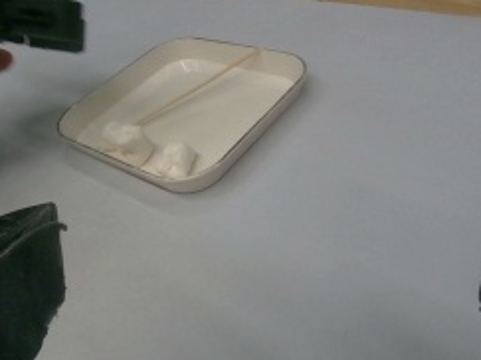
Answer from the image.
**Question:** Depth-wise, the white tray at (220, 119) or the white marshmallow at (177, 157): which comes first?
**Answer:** The white marshmallow is closer.

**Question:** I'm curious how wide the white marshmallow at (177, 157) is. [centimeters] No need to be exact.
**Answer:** It measures about 2 cm.

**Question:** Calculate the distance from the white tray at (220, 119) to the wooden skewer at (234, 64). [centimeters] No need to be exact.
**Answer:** That's roughly 7 cm.

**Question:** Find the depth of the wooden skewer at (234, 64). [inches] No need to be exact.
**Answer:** Somewhere near 14 in.

